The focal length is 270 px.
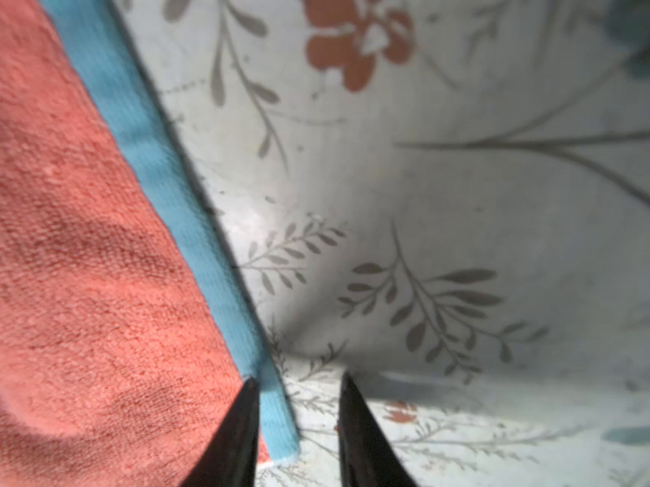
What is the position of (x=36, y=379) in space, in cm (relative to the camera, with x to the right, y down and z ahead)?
(-10.6, 4.7, 9.2)

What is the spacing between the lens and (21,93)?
56mm

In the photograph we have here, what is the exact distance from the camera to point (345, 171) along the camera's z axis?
6.1 centimetres

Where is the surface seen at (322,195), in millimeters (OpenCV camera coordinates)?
(-1, -11, 64)

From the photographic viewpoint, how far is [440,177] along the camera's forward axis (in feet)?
0.193

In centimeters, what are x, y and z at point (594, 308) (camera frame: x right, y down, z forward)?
(6.1, 1.4, 6.8)

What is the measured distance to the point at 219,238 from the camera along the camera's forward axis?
0.243ft

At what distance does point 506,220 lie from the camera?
61mm

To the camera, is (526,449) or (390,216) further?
(526,449)

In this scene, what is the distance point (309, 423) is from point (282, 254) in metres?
0.075

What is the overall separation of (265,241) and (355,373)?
52 mm

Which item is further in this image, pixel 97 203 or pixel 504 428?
pixel 504 428

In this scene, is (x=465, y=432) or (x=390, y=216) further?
(x=465, y=432)

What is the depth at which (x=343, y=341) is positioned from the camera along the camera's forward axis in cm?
8.6

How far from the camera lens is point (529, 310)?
0.071 m

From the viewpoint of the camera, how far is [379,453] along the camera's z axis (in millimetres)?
65

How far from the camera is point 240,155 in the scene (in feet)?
0.204

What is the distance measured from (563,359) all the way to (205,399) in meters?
0.112

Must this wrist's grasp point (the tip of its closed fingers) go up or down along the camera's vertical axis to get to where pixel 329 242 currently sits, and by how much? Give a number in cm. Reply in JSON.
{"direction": "up", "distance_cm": 4.9}

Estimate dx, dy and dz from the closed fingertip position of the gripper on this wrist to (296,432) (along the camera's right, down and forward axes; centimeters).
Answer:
(-0.2, 2.5, 1.9)

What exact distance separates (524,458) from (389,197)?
99 millimetres

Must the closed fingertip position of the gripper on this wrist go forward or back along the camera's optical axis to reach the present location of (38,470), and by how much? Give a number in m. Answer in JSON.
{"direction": "forward", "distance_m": 0.019}

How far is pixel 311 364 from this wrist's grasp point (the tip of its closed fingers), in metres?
0.011
